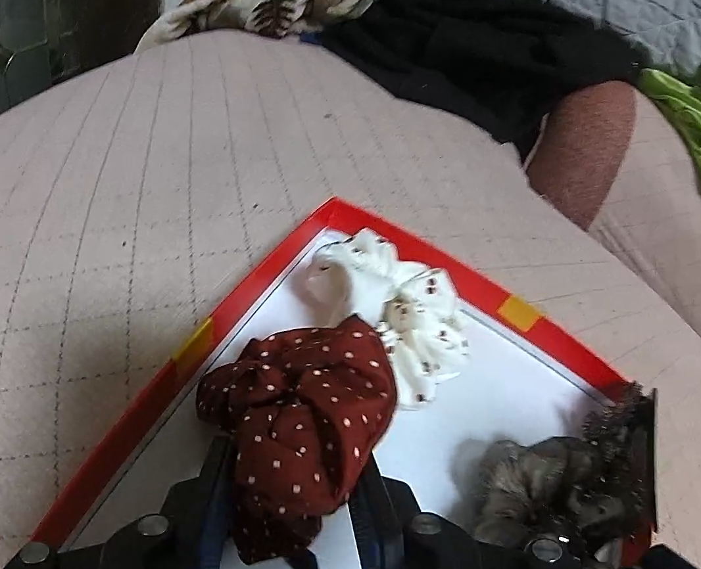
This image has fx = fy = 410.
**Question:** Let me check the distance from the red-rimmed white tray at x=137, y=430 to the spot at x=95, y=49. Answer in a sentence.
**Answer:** The vector from the red-rimmed white tray at x=137, y=430 to the spot at x=95, y=49 has a length of 90.6 cm.

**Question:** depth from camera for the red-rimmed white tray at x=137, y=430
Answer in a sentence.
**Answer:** The red-rimmed white tray at x=137, y=430 sits 12.6 cm from the camera.

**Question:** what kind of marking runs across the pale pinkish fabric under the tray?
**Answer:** it has thin dark dashed lines crossing in a grid.

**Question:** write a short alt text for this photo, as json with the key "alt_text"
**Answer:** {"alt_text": "a gripper at a dark red dotted scrunchie in a red-rimmed tray, with other scrunchies nearby"}

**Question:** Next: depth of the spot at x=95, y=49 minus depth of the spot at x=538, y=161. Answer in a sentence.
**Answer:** The front-to-back separation from the spot at x=538, y=161 back to the spot at x=95, y=49 is 15.1 cm.

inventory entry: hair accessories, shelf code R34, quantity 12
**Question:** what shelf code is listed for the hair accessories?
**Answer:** the shelf code listed is R34.

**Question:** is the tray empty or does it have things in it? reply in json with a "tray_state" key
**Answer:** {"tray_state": "has things in it"}

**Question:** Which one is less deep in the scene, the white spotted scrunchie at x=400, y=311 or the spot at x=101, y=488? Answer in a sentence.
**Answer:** Of the white spotted scrunchie at x=400, y=311 and the spot at x=101, y=488, nearest the camera position is the spot at x=101, y=488.

